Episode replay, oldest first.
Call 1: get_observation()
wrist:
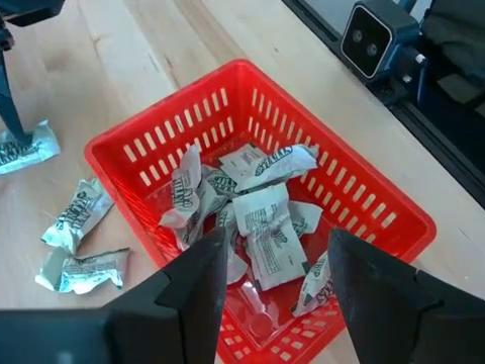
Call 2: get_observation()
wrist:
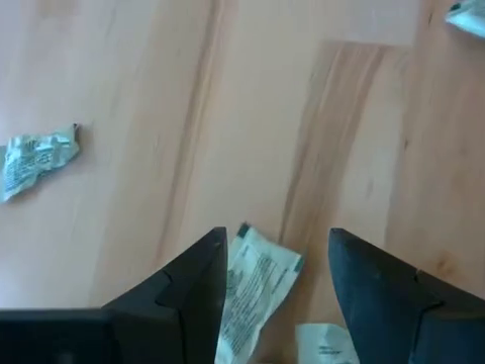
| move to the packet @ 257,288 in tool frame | left by 0.007 m, down by 0.035 m and forward by 0.021 m |
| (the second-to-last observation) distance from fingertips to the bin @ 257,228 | 0.077 m |
